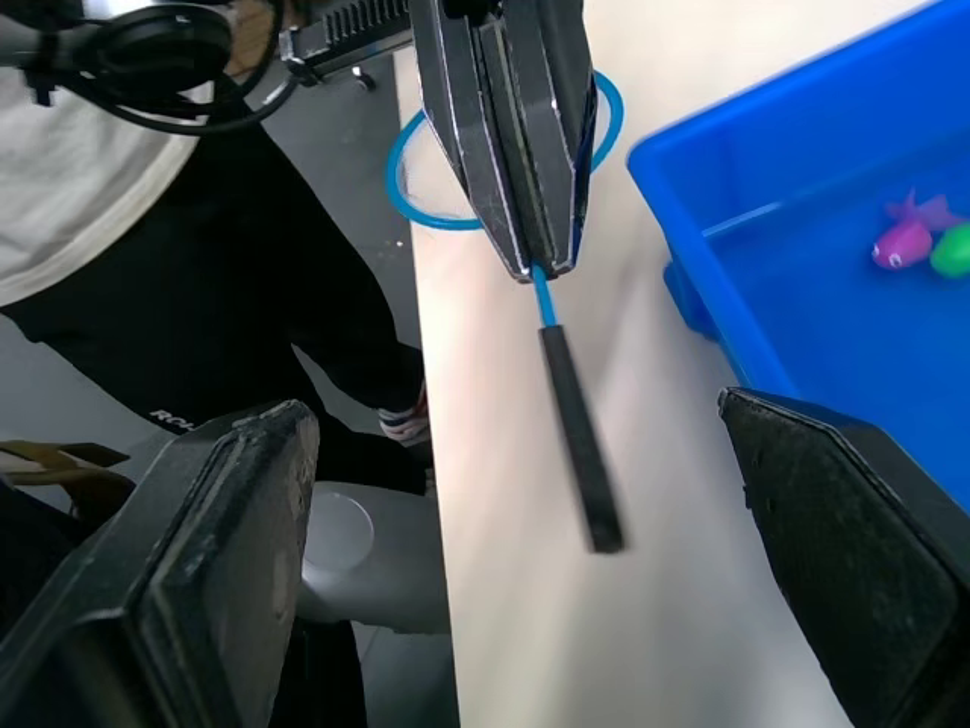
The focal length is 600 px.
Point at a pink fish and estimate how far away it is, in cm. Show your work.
Position in the image: (904, 246)
Endpoints: (876, 262), (942, 196)
Apparent size = √((942 - 876)² + (262 - 196)²) = 93 px
Physical size ≈ 3.6 cm
Distance = focal length · physical size / apparent size = 600 · 3.6 / 93 = 23.2 cm
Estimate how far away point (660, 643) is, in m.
0.211
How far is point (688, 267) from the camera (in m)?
0.173
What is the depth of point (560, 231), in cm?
11.1
